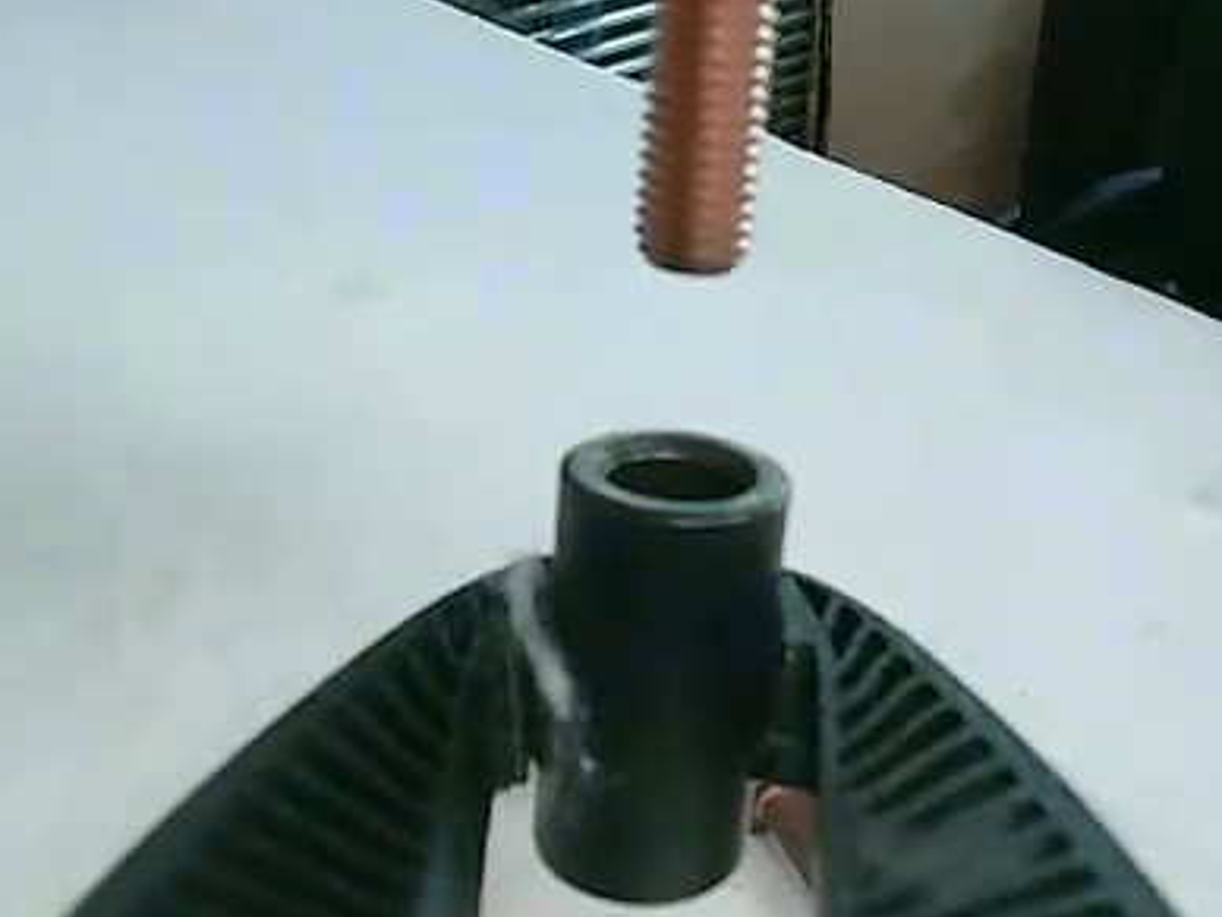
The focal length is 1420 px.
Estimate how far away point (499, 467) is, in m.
0.351
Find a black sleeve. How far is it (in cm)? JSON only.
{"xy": [666, 657], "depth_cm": 11.8}
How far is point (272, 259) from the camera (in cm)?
42.2
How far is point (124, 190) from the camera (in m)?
0.450
